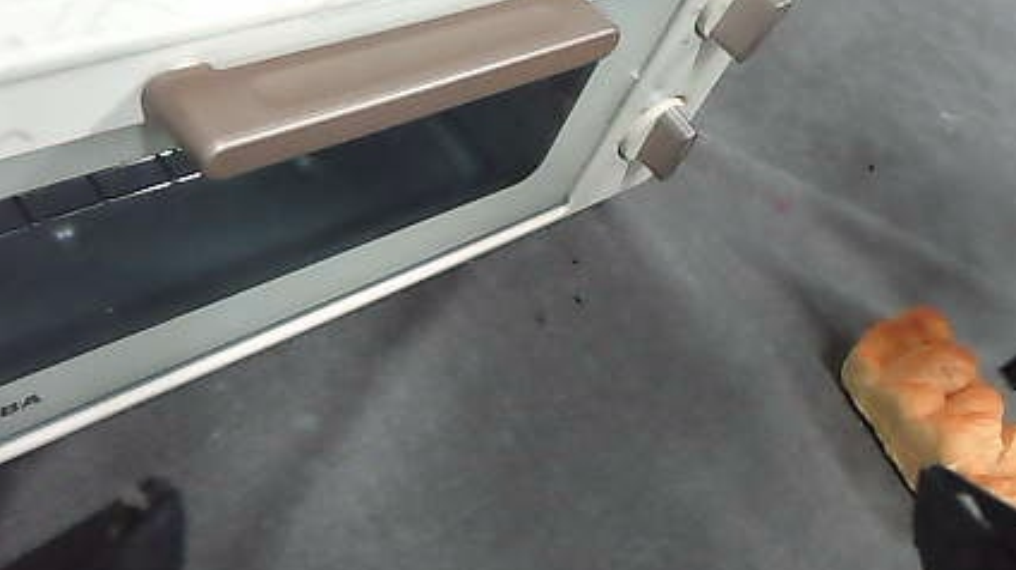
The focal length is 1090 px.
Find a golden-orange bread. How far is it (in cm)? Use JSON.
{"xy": [909, 374], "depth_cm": 49.8}
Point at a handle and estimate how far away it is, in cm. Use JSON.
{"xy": [298, 104], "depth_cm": 25.3}
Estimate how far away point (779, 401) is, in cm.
51.7
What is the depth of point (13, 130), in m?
0.23
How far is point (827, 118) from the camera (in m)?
0.67
